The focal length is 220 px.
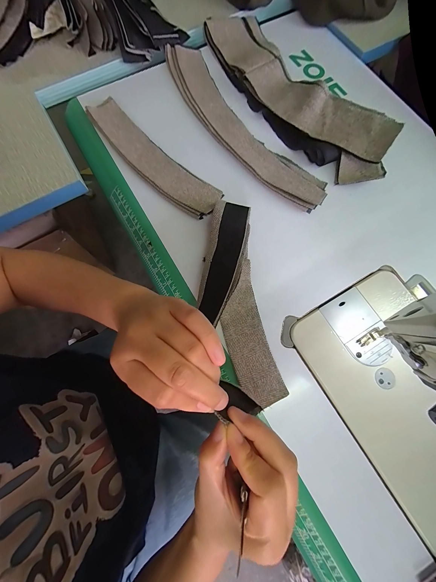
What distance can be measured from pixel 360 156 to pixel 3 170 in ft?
1.782

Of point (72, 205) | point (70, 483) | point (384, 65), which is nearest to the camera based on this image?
point (70, 483)

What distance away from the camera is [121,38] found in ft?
1.253

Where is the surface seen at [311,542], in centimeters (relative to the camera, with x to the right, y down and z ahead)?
(10.2, 27.4, 24.1)

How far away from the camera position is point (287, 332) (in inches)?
11.39

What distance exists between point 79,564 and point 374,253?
0.481m

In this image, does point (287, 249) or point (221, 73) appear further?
point (221, 73)

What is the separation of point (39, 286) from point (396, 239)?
0.478 metres

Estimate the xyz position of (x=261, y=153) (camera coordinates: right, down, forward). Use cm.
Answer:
(6.9, -22.0, 35.3)

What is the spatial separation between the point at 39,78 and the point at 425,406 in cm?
76.2

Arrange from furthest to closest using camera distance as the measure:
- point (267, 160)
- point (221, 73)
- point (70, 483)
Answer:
point (221, 73)
point (267, 160)
point (70, 483)

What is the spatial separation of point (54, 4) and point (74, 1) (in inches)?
1.41

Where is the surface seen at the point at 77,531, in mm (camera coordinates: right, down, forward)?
(-137, 234, 215)

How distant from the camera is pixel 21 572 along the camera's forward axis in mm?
161

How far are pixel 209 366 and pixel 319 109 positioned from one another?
0.420 m

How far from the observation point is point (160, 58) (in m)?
0.408

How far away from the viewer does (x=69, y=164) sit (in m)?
0.343

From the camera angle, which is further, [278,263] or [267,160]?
[267,160]

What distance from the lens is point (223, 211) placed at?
0.296 metres

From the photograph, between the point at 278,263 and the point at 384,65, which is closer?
the point at 278,263

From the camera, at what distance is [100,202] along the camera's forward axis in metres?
1.226

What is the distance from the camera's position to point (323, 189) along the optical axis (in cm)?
33.8

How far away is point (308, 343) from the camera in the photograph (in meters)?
0.287
